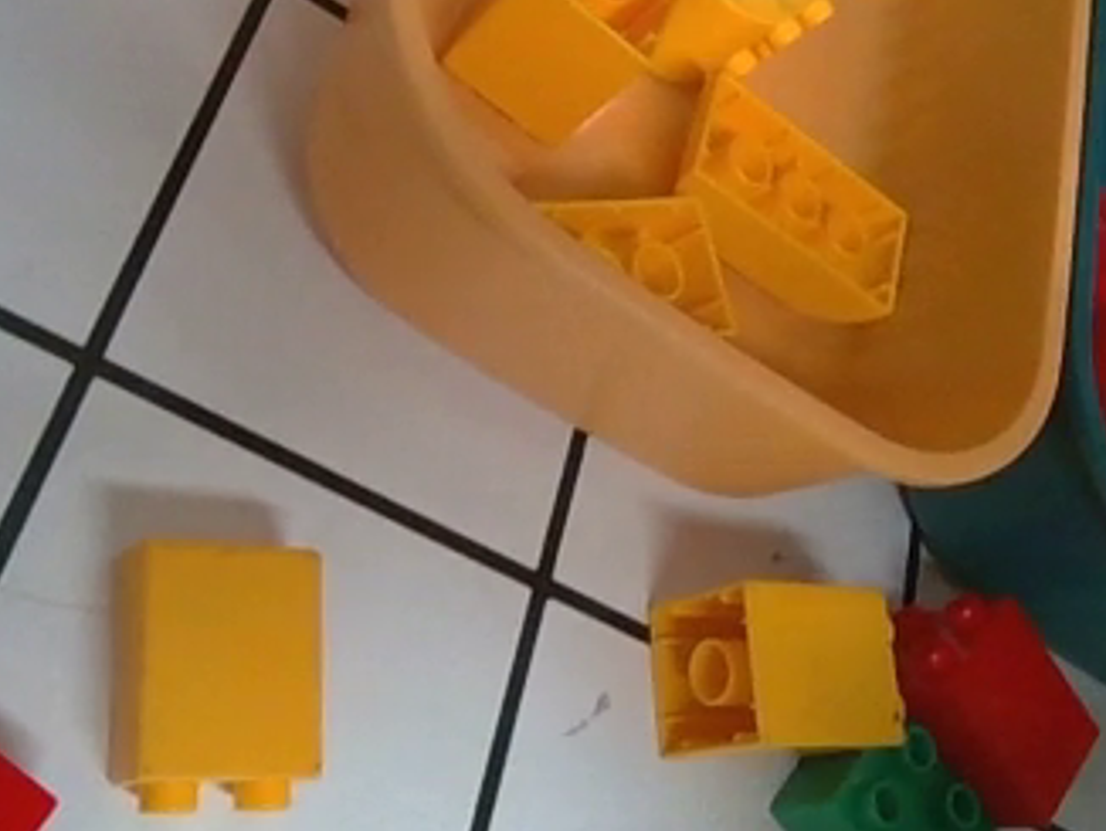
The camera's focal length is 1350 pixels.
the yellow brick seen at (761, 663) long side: 4.8 centimetres.
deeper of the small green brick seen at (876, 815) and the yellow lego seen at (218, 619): The small green brick.
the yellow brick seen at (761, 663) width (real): 3.1 centimetres.
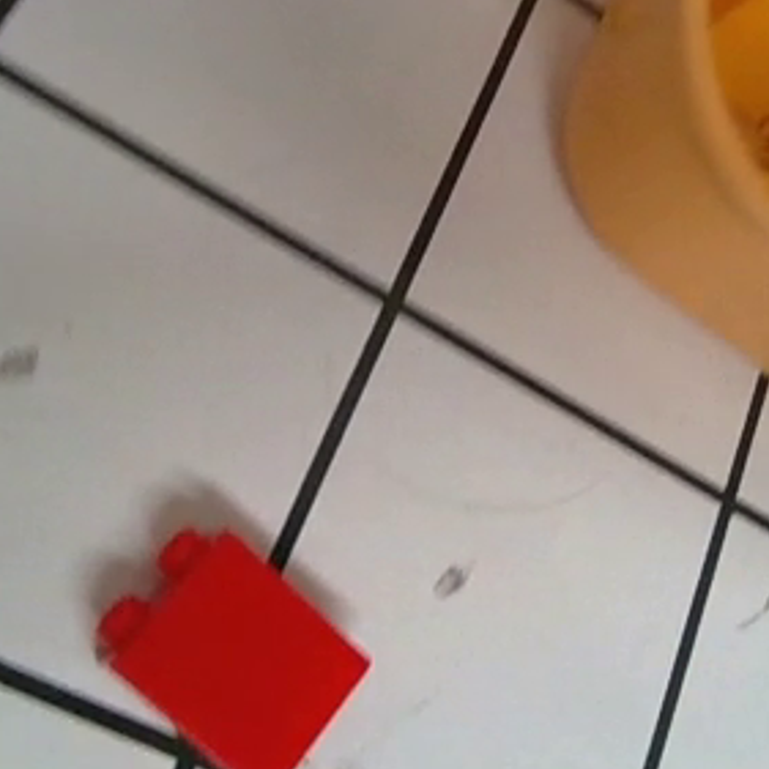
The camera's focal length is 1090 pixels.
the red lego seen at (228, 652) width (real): 3.8 centimetres.
